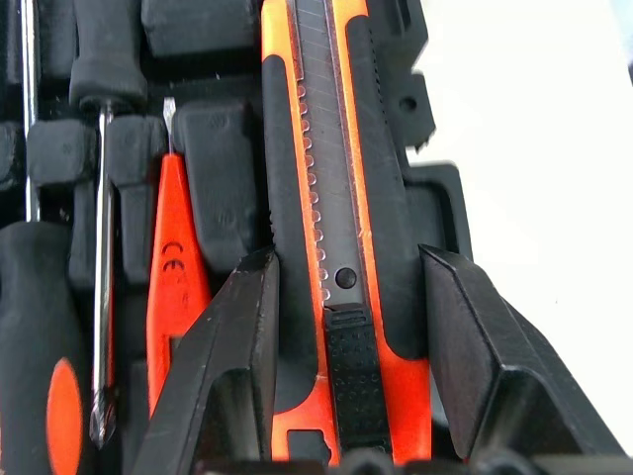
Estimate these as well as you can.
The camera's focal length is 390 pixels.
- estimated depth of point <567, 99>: 13.9 cm
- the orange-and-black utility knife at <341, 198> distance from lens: 10.1 cm
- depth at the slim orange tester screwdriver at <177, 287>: 10.0 cm
